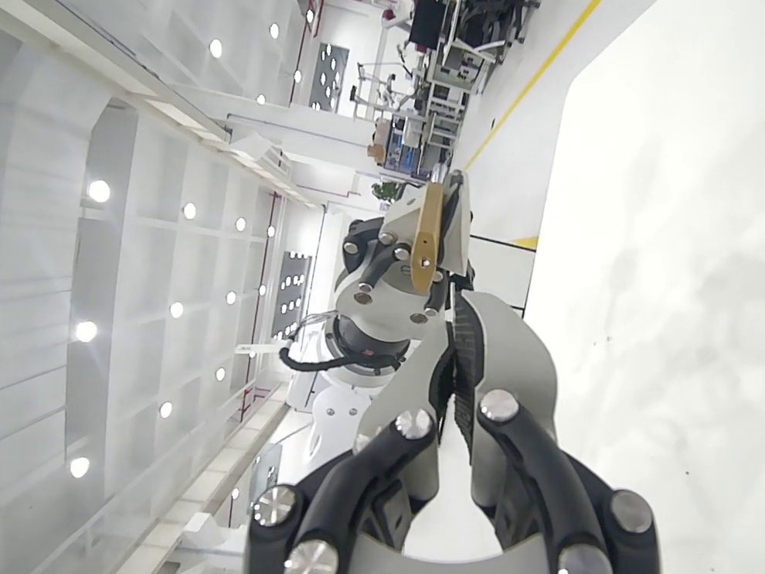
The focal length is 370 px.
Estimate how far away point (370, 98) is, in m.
5.81
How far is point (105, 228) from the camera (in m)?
3.11
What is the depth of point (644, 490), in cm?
27.6
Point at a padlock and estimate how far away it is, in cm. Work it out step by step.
Location: (426, 237)
Edge pixels: (420, 292), (432, 182)
Size in pixels = √((432 − 420)² + (292 − 182)²) = 111 px
Real size ≈ 5.4 cm
Distance from the camera = focal length × real size ÷ size in pixels = 370 × 5.4 ÷ 111 = 18.0 cm
